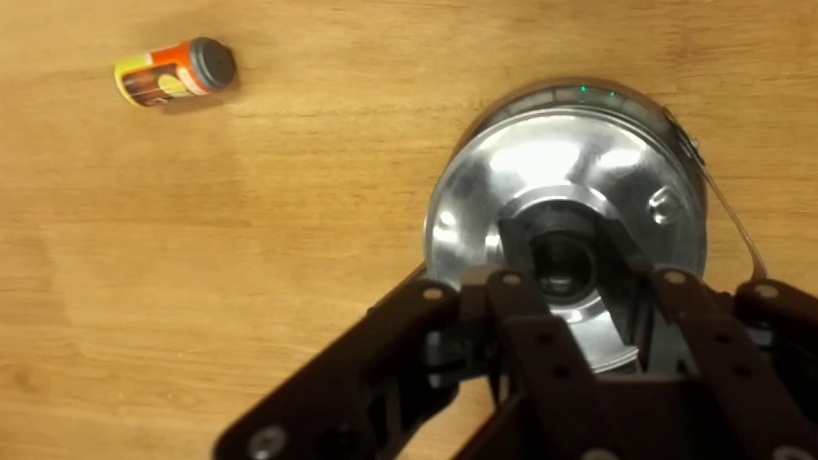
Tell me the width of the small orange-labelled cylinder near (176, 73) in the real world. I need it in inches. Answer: 1.0
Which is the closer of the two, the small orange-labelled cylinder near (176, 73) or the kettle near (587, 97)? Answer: kettle
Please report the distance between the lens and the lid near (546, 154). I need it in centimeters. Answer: 18.0
